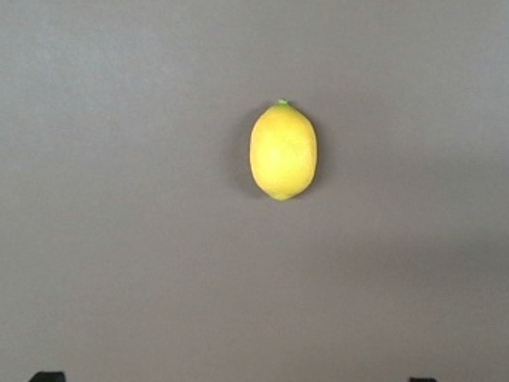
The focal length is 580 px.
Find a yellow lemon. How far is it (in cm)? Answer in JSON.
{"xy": [282, 150], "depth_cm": 51.6}
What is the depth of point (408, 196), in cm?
58.1
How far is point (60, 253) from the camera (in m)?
0.584
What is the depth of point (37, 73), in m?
0.562
